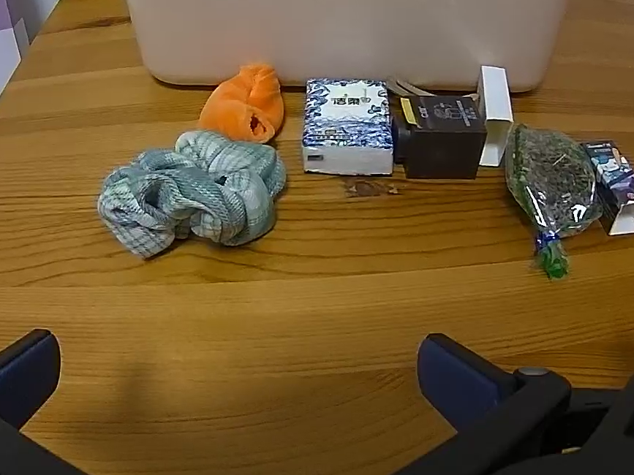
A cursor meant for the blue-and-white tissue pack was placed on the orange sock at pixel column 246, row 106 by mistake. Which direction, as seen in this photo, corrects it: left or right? Right.
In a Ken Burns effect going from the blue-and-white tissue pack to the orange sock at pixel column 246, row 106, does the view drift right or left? Left.
